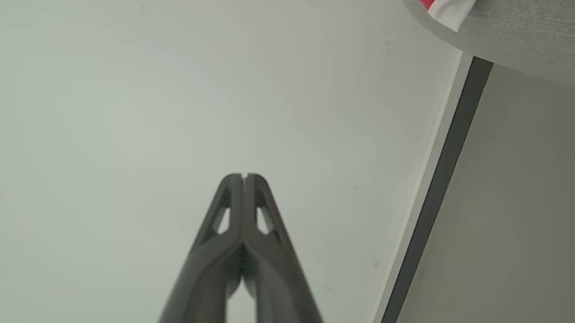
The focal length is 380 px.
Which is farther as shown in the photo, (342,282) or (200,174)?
(342,282)

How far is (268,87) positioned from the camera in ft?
2.137

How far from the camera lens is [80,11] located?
1.796ft

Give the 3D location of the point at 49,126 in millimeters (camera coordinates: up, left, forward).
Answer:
(62, 421, 615)

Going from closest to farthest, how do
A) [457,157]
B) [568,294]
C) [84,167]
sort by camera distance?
[568,294]
[84,167]
[457,157]

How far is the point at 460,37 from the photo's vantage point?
0.328m

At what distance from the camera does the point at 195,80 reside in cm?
62.4

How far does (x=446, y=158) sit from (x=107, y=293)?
774 mm

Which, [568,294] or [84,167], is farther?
[84,167]

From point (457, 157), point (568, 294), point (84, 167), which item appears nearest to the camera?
point (568, 294)

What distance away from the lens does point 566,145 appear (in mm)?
555

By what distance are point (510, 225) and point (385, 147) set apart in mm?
242

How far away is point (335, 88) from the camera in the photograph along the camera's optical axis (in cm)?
67.3

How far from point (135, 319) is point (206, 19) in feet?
2.255

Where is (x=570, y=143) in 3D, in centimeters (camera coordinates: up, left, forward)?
(2.5, -39.3, 55.1)

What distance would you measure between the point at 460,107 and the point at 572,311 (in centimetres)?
36.3

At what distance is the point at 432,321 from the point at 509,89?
49.3 cm

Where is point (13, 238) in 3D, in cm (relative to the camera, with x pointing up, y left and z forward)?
(-15.7, 55.8, 69.5)

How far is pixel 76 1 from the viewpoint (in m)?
0.541

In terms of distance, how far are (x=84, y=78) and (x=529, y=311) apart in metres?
0.801

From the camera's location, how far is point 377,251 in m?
0.852

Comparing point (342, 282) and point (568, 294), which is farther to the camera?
point (342, 282)

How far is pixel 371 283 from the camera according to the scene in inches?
35.06
